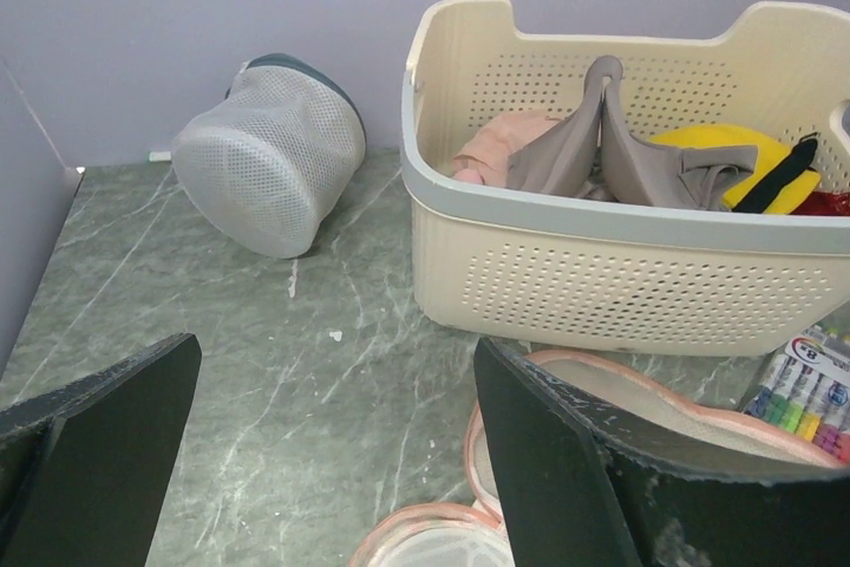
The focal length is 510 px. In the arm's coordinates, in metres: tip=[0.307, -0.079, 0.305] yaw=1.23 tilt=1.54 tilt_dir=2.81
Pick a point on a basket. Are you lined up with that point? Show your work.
Basket: at (571, 272)
Where the gripper would land, going straight down: (366, 543)
Gap right in the picture ≈ 0.154 m
Gap up in the picture ≈ 0.161 m
Picture right, in the arm's axes = (cos(yaw), sin(yaw)) = (cos(1.23), sin(1.23)) = (0.334, 0.942)
Picture up, in the arm's axes = (-sin(yaw), cos(yaw)) = (-0.942, 0.334)
Move = gap right · picture right + gap up · picture up = 0.154 · (0.334, 0.942) + 0.161 · (-0.942, 0.334) = (-0.100, 0.199) m
Goal = tip + move = (0.307, -0.079) + (-0.100, 0.199) = (0.207, 0.120) m
Distance to move = √((-0.100)² + 0.199²) = 0.223 m
Lined up (within 0.02 m)? 0.223 ≥ 0.02, so no
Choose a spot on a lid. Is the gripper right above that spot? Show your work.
Lid: at (436, 534)
Where the gripper would land, going straight down: (366, 543)
Gap right in the picture ≈ 0.051 m
Gap up in the picture ≈ 0.004 m
Picture right, in the arm's axes = (cos(yaw), sin(yaw)) = (cos(1.23), sin(1.23)) = (0.334, 0.942)
Picture up, in the arm's axes = (-sin(yaw), cos(yaw)) = (-0.942, 0.334)
Move = gap right · picture right + gap up · picture up = 0.051 · (0.334, 0.942) + 0.004 · (-0.942, 0.334) = (0.013, 0.049) m
Goal = tip + move = (0.307, -0.079) + (0.013, 0.049) = (0.320, -0.030) m
Distance to move = √(0.013² + 0.049²) = 0.051 m
Lined up (within 0.02 m)? 0.051 ≥ 0.02, so no
